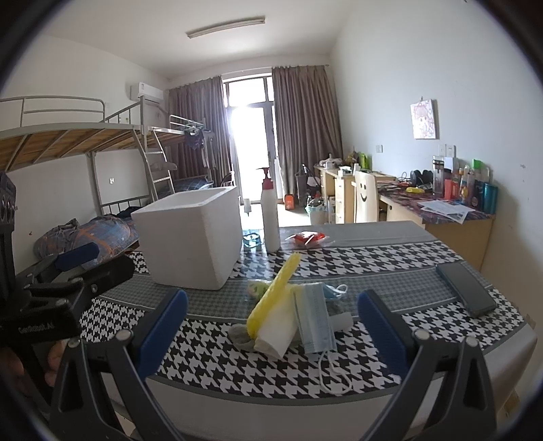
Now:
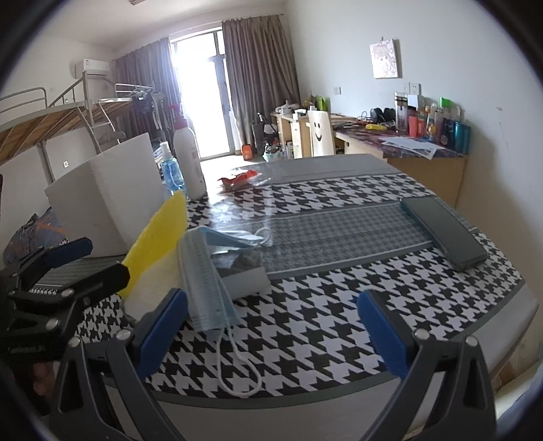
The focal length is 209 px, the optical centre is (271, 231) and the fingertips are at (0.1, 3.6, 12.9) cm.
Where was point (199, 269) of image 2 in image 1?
[314, 311]
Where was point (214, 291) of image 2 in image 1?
[325, 326]
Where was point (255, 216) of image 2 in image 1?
[329, 273]
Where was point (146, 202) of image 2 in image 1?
[231, 247]
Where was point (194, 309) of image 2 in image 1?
[310, 337]
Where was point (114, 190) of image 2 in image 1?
[216, 235]
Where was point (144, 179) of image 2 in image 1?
[232, 227]
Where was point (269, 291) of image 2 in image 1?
[350, 329]
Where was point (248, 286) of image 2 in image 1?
[339, 325]
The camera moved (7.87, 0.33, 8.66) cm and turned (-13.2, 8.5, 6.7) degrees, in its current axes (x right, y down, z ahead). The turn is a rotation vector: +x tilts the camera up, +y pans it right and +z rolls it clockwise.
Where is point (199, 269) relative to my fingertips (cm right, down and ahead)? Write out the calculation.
In image 1: (314, 311)
Lens distortion: too large to triangulate
Estimated depth ≈ 14.9 cm
Right of the camera ≈ -5.5 cm
Down from the camera ≈ 2.9 cm
Offset = (right, down, depth) - fingertips = (-5.5, 2.9, 14.9) - (0.1, 3.6, 12.9) = (-5.6, -0.7, 2.0) cm
If I closed now, would that point be between the fingertips? no
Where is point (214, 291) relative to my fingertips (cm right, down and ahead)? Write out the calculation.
In image 1: (325, 326)
Lens distortion: too large to triangulate
Estimated depth ≈ 14.6 cm
Right of the camera ≈ -4.2 cm
Down from the camera ≈ 4.5 cm
Offset = (right, down, depth) - fingertips = (-4.2, 4.5, 14.6) - (0.1, 3.6, 12.9) = (-4.3, 0.9, 1.7) cm
If I closed now, would that point be between the fingertips? maybe
